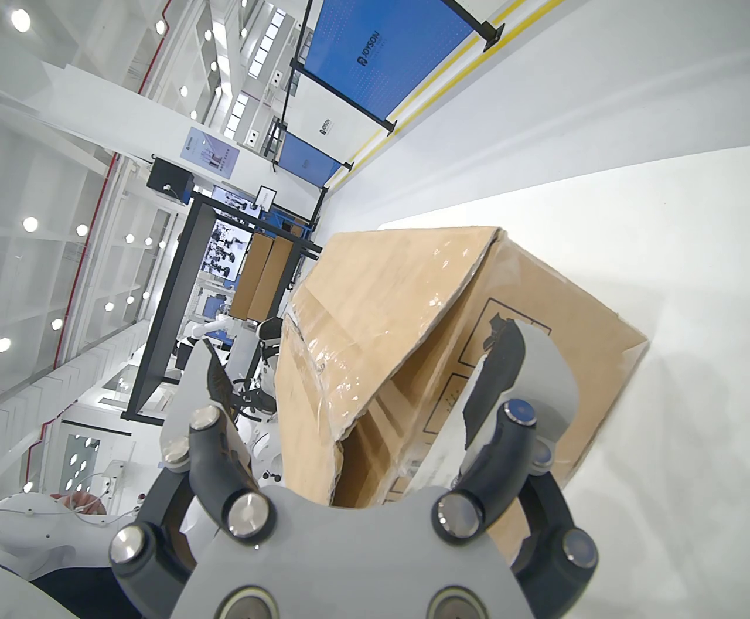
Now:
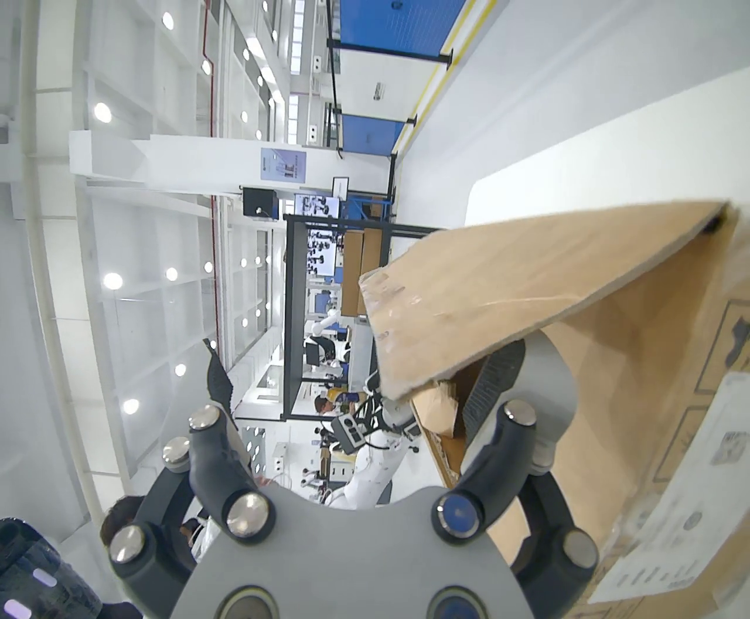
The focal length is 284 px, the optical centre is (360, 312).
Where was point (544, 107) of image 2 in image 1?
[455, 190]
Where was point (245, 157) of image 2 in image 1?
[170, 129]
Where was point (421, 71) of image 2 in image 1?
[367, 127]
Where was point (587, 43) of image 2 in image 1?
[497, 154]
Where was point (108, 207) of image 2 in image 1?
out of view
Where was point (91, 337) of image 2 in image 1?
out of view
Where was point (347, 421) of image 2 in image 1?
hidden
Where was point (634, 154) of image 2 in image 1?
[491, 225]
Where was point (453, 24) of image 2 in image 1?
[407, 99]
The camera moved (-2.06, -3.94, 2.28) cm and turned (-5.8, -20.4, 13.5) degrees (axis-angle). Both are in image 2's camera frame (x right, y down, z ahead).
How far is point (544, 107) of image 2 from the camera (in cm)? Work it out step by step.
In image 1: (455, 190)
Lens distortion: too large to triangulate
Estimated depth ≈ 117.7 cm
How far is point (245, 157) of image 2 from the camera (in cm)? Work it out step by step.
In image 1: (170, 129)
Lens distortion: too large to triangulate
Estimated depth ≈ 327.1 cm
